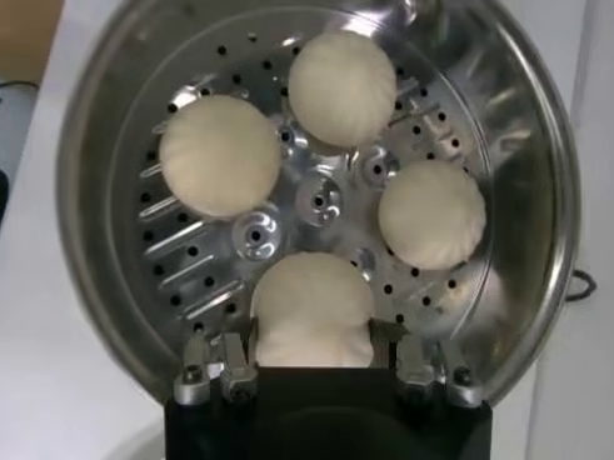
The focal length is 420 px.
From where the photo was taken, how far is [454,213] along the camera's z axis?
0.26m

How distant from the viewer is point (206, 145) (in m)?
0.23

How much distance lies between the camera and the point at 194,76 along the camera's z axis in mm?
284

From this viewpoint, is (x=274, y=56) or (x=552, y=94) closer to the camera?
(x=552, y=94)

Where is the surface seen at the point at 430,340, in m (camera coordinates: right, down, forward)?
(0.090, 0.081, 0.304)

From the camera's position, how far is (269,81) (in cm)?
29.7

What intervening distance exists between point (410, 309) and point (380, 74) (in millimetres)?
165

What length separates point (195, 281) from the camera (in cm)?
27.3

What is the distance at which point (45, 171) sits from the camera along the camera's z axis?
401 mm

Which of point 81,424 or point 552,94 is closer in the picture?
point 552,94

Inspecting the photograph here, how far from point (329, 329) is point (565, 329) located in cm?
40.8

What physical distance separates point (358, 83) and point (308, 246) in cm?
11.3

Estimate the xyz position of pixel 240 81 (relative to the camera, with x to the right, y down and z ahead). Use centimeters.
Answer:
(-4.7, -10.5, 29.3)

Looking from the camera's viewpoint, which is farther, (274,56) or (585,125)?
(585,125)

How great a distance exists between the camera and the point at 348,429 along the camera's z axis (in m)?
0.13

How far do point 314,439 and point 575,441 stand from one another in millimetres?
516

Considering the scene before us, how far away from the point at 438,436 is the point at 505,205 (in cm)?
20.6

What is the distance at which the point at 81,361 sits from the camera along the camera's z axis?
39.1cm

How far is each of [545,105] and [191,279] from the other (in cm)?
24.2

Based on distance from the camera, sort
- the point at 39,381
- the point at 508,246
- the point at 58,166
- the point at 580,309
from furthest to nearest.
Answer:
the point at 580,309 → the point at 39,381 → the point at 508,246 → the point at 58,166

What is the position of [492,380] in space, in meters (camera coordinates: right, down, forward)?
(0.109, 0.089, 0.246)

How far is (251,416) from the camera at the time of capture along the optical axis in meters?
0.13

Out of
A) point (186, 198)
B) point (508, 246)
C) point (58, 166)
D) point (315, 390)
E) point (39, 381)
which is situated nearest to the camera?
point (315, 390)
